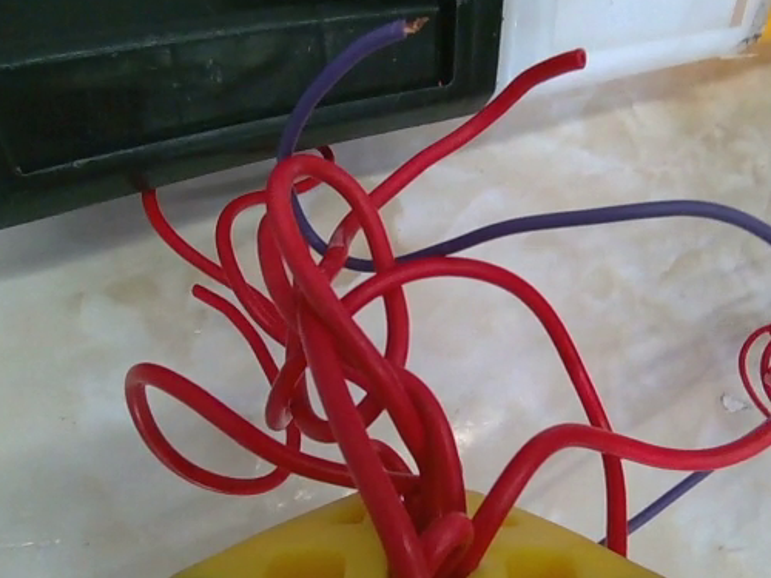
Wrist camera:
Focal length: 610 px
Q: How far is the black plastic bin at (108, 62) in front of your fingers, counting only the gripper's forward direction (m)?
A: Around 0.041 m forward.
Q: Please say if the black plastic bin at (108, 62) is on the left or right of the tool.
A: For the black plastic bin at (108, 62), it's left.
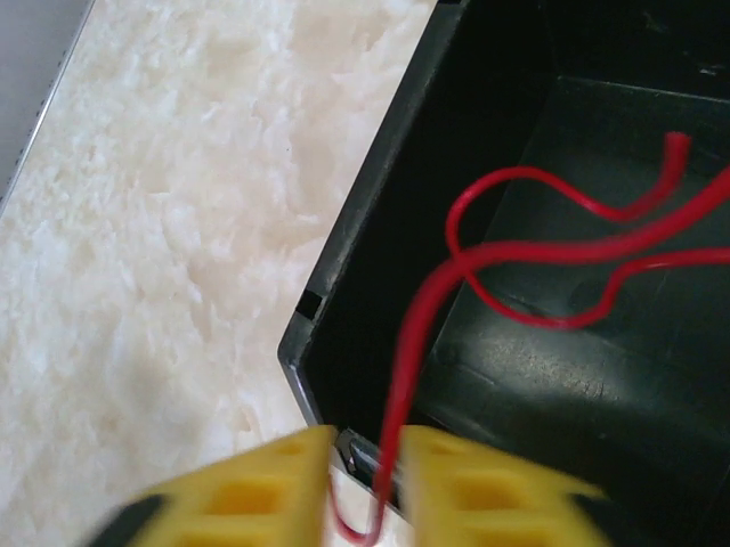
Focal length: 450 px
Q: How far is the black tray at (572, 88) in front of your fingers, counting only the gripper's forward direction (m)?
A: Around 0.115 m forward.
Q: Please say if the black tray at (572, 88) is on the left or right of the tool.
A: For the black tray at (572, 88), it's right.
